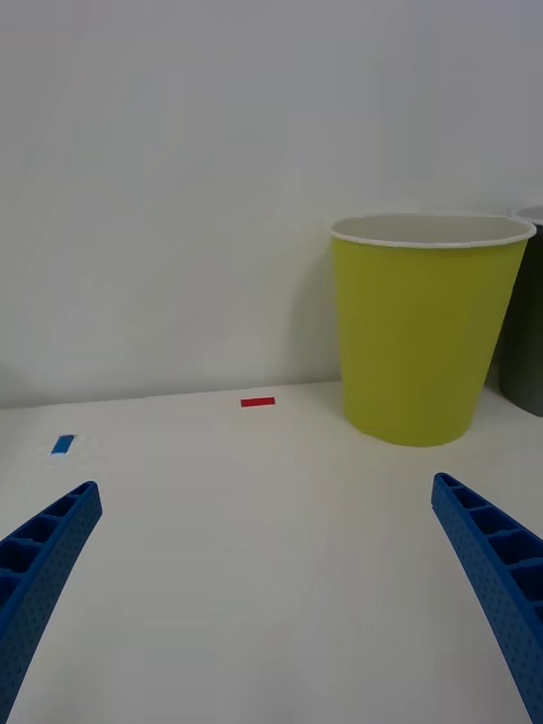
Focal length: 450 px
Q: The surface at (303, 535) is how far from the light green bin near (427, 327), in cm?
A: around 22.2 centimeters
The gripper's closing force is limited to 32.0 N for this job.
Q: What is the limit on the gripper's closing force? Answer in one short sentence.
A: The closing force is limited to 32.0 N.
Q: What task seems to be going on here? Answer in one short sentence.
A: The gripper may be about to handle one of the containers, but the exact task isn't clear.
Q: what is distance of the light green bin near (427, 327) to the camera
Use cm.
A: around 41.9 centimeters
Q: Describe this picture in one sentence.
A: Two blue gripper fingers reach over a white surface with a yellow-green cup-shaped container, part of a dark one beside it, and small red and blue marks near a plain wall.
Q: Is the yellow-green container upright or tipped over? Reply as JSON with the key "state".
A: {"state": "upright"}
